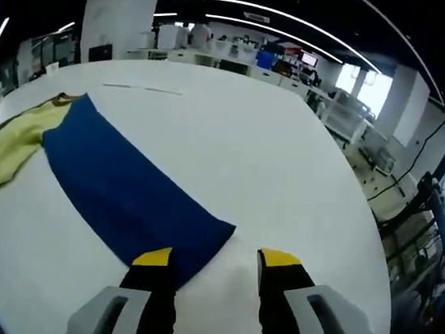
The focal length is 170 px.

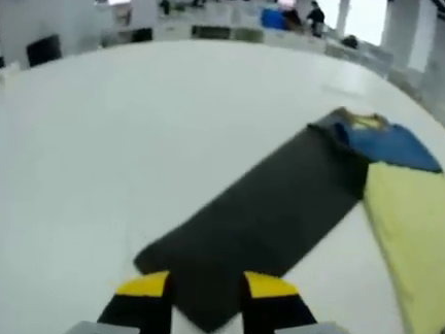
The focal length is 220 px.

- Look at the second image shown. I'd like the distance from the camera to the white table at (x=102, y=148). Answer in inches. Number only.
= 10.2
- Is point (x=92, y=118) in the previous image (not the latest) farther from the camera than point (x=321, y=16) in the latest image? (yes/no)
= No
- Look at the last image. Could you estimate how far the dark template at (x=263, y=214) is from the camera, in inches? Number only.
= 7.9
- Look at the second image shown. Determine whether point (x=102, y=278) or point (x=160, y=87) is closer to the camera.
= point (x=102, y=278)
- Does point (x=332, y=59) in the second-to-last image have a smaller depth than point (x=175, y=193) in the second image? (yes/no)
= No
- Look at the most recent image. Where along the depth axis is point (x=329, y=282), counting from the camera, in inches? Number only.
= 6.0
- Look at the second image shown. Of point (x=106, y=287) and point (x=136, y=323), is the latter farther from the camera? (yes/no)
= No
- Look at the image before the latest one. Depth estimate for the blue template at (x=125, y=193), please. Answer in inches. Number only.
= 5.7
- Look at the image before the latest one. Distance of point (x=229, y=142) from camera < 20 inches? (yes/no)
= Yes
